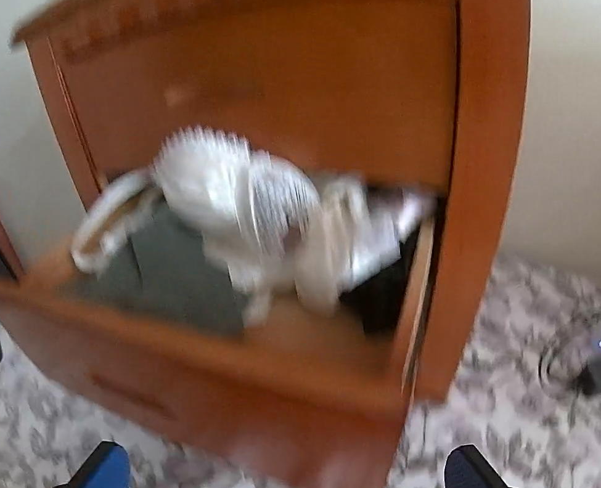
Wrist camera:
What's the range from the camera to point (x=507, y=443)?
354 mm
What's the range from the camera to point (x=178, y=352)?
170 mm
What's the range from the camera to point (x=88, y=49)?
306 mm
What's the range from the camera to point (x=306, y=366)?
157 mm
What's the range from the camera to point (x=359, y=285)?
275 mm
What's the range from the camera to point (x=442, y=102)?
242 mm
